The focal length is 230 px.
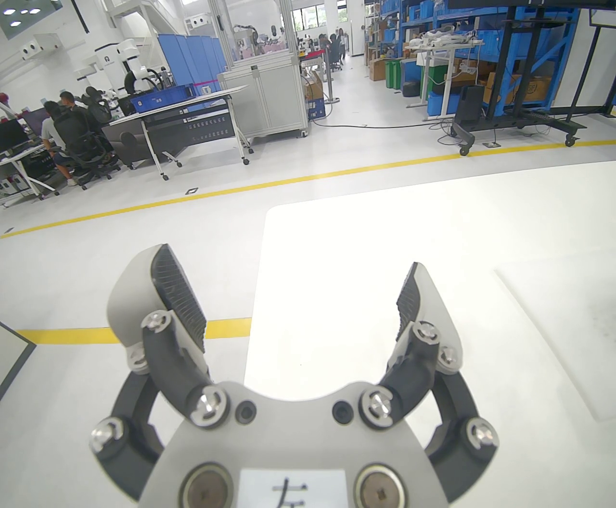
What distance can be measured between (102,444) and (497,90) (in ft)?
10.218

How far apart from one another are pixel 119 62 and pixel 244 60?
1.758 metres

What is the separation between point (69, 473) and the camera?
80.5 cm

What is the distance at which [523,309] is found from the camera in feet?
0.891

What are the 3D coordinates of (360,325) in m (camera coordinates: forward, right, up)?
(0.300, 0.081, -0.093)

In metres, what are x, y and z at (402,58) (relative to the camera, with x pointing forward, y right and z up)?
(3.511, 1.673, 3.160)

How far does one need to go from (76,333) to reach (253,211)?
1.446 metres

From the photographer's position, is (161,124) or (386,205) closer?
(386,205)

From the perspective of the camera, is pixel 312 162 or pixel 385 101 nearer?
pixel 312 162

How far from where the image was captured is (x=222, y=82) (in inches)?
102.64

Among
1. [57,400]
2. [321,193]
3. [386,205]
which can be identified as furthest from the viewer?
[321,193]

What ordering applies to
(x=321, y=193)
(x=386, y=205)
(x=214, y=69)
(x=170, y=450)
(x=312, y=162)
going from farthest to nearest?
(x=214, y=69) → (x=312, y=162) → (x=321, y=193) → (x=386, y=205) → (x=170, y=450)

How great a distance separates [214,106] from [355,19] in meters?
5.517

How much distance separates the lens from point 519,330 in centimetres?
25.6

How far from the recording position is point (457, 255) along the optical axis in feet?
1.141

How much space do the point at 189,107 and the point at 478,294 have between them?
322.3 centimetres

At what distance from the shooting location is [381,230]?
41.6cm

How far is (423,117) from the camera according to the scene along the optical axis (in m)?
2.798

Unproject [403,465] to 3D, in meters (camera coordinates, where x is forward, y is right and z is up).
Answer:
(0.050, 0.024, -0.048)

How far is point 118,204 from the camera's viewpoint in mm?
2609

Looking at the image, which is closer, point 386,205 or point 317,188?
point 386,205

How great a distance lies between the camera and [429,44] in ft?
6.798

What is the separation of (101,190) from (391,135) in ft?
12.554
